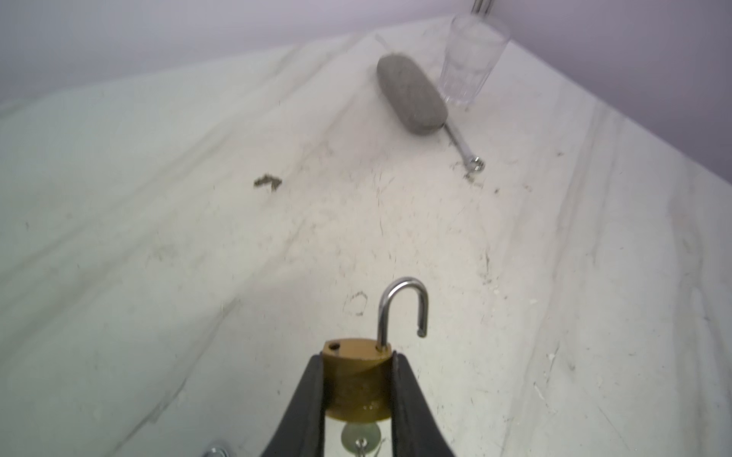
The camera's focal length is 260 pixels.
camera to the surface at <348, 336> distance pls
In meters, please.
0.23m

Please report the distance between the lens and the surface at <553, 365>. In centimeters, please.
23cm

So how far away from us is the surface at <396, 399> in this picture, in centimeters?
7cm

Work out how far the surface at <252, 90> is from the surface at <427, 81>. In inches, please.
10in

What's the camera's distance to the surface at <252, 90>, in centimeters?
39cm

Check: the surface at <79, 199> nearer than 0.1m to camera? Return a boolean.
false

